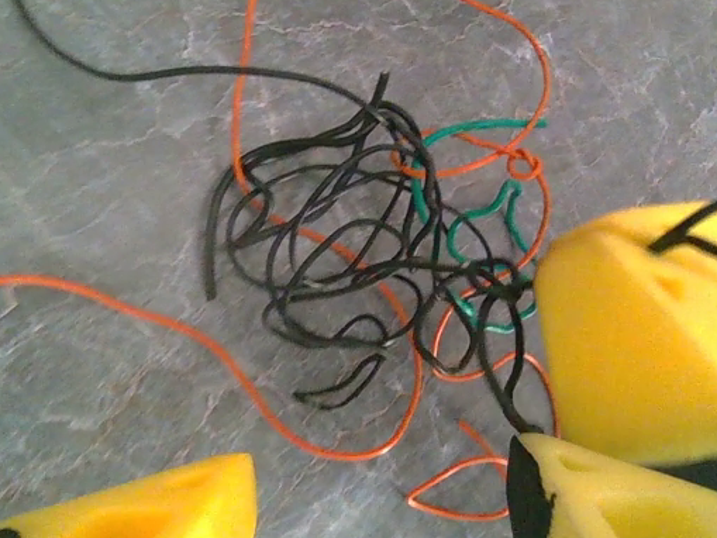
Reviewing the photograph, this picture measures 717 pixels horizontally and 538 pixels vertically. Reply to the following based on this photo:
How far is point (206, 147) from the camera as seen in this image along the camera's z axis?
0.163 m

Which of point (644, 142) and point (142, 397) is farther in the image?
point (644, 142)

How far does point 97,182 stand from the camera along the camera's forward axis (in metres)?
0.149

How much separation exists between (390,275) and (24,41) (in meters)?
0.122

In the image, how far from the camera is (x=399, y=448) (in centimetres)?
19.1

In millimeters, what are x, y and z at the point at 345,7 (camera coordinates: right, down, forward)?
(-4, -90, 188)

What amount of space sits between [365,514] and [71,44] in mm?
166

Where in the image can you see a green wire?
(481, 213)

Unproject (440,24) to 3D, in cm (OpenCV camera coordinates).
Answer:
(3.1, -9.3, 20.7)

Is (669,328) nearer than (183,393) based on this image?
Yes

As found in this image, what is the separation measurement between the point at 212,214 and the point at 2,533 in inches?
4.06

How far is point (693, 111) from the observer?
0.943 feet

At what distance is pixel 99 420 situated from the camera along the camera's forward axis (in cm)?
14.7

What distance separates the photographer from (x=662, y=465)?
84 mm

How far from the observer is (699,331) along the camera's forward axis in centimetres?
7.7

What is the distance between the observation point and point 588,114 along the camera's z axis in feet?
0.807

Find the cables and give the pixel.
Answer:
(354, 244)

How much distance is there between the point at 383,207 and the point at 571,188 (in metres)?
0.097

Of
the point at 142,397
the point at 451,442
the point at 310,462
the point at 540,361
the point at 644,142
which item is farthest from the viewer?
the point at 644,142
